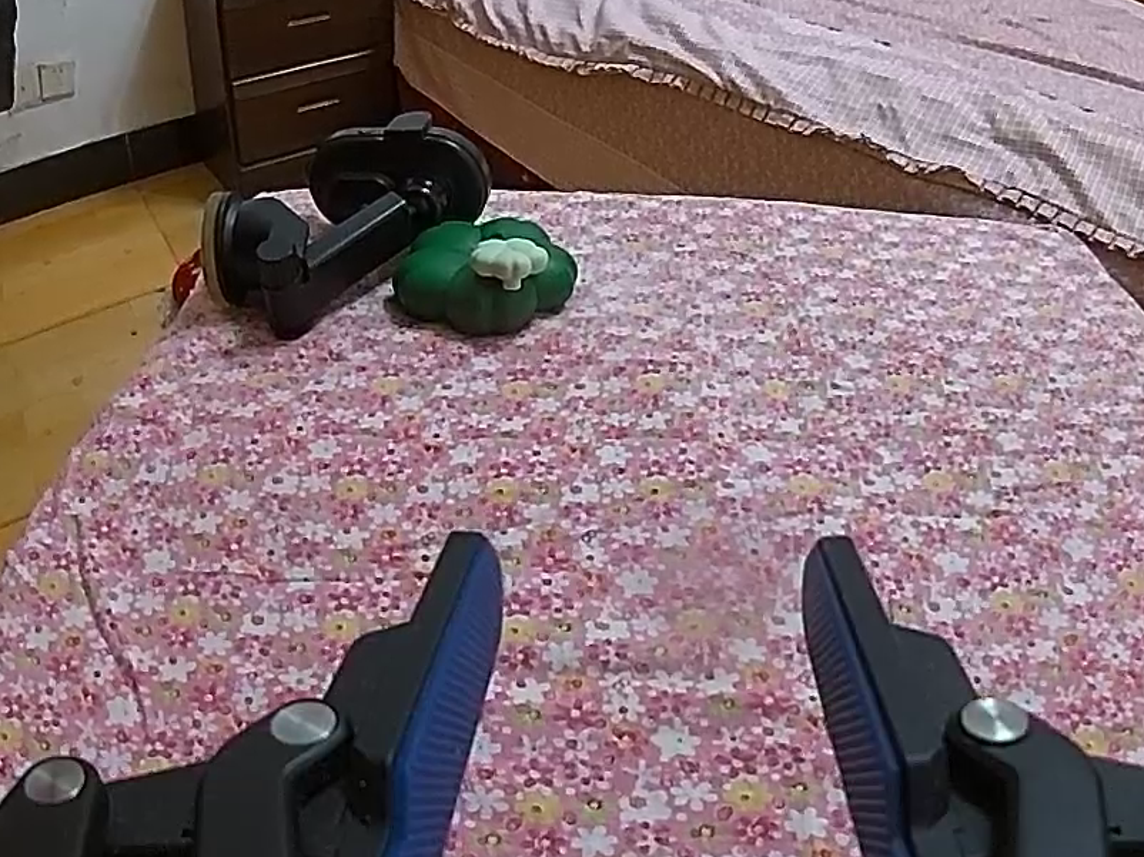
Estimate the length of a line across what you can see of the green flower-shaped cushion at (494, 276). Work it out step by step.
Physical size ≈ 9.3 cm
Edge pixels: (395, 276), (575, 276)
Size in pixels = 575 - 395 = 180 px
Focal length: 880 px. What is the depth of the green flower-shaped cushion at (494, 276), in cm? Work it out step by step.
Distance = focal length * physical size / size in pixels = 880 * 9.3 / 180 = 45.5 cm
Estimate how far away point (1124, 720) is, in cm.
25.3
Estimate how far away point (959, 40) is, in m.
1.367
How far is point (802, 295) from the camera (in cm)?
48.0
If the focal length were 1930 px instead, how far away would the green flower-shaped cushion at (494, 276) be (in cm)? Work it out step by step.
Distance = focal length * physical size / size in pixels = 1930 * 9.3 / 180 = 99.7 cm
